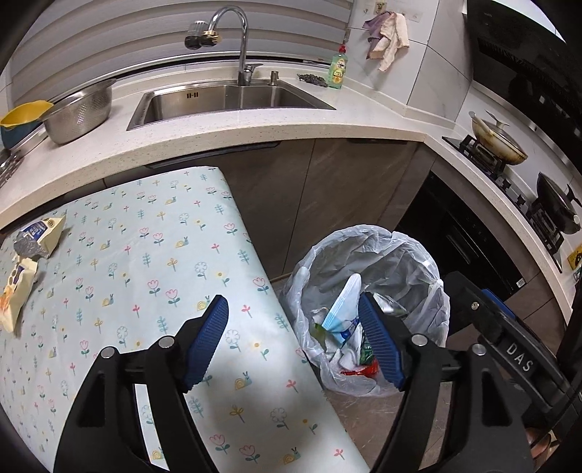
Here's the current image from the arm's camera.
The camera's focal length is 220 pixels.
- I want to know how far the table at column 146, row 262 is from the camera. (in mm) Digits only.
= 253
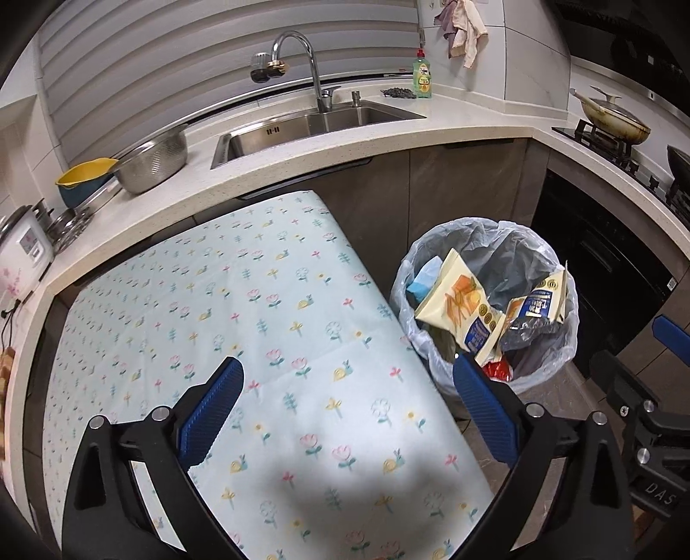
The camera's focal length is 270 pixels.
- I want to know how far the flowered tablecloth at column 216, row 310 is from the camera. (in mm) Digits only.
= 311
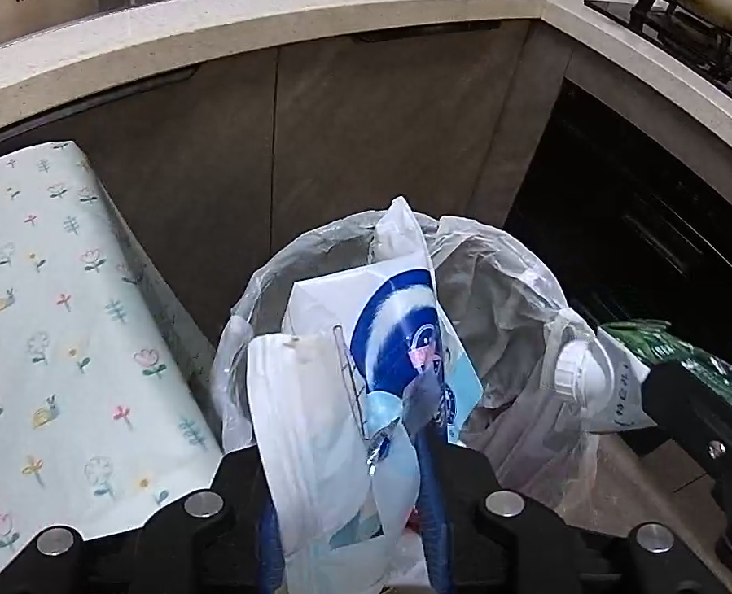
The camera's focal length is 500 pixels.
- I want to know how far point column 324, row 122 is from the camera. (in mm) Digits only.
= 657
